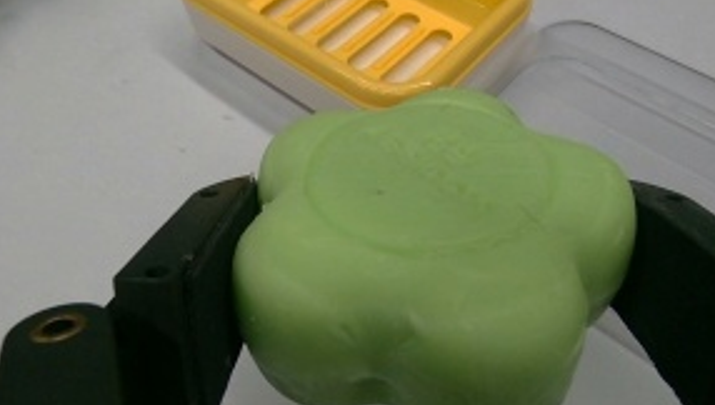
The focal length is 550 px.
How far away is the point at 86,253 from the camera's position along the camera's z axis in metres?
0.196

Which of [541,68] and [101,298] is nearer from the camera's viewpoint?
[101,298]

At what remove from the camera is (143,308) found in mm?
63

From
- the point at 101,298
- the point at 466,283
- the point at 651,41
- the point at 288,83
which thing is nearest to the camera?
the point at 466,283

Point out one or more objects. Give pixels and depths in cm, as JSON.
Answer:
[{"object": "soap", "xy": [438, 258], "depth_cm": 6.4}]

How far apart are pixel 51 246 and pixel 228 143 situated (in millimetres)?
73

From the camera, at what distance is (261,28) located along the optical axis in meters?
0.202

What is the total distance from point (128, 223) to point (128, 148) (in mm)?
36

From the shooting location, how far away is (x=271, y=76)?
8.53 inches

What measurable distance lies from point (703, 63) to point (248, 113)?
195 mm

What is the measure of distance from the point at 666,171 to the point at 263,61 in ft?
0.519

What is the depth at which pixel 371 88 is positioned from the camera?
0.182 meters

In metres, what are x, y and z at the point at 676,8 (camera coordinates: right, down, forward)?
(0.149, -0.091, 0.244)

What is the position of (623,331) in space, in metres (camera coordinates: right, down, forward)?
(0.084, 0.040, 0.166)

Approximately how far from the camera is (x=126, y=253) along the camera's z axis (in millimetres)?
195

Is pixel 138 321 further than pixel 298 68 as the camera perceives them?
No

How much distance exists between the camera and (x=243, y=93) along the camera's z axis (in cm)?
23.3

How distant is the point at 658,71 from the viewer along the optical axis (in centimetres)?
22.3
